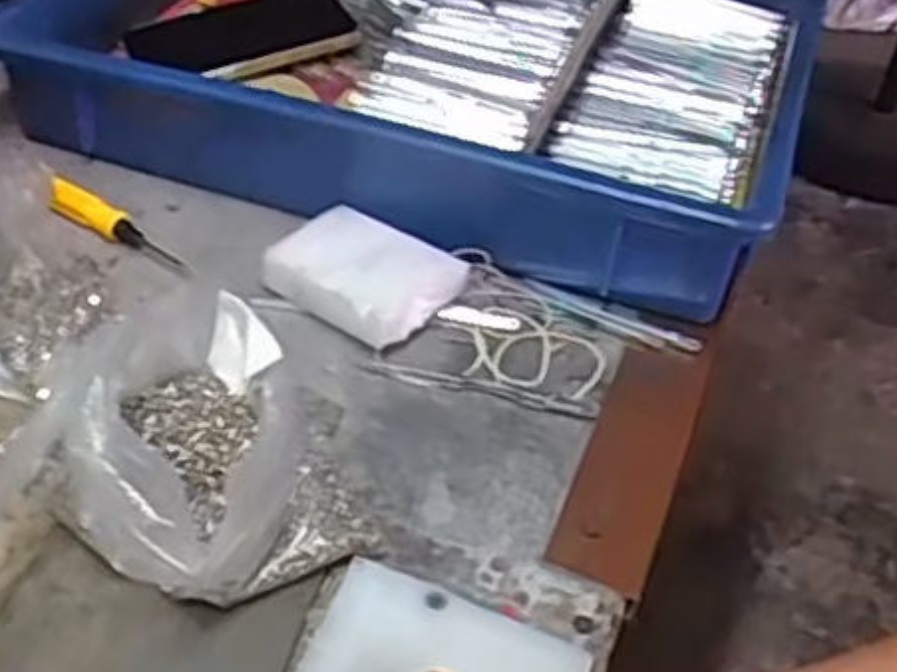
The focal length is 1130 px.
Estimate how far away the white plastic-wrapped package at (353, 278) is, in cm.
55.3
